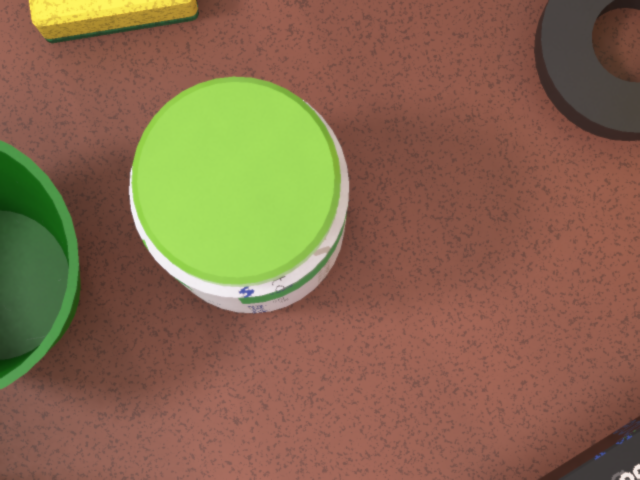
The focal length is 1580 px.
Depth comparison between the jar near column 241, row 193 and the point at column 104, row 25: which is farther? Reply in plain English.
Ranking the jar near column 241, row 193 and the point at column 104, row 25 by depth, the farther comes out as the point at column 104, row 25.
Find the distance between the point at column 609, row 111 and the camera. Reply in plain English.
The point at column 609, row 111 appears at a camera distance of 566 mm.
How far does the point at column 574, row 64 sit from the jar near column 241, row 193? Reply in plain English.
The 3D distance between the jar near column 241, row 193 and the point at column 574, row 64 comes to 160 mm.
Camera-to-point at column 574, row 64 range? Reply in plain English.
Judging by eye, the point at column 574, row 64 is 568 mm from the camera.
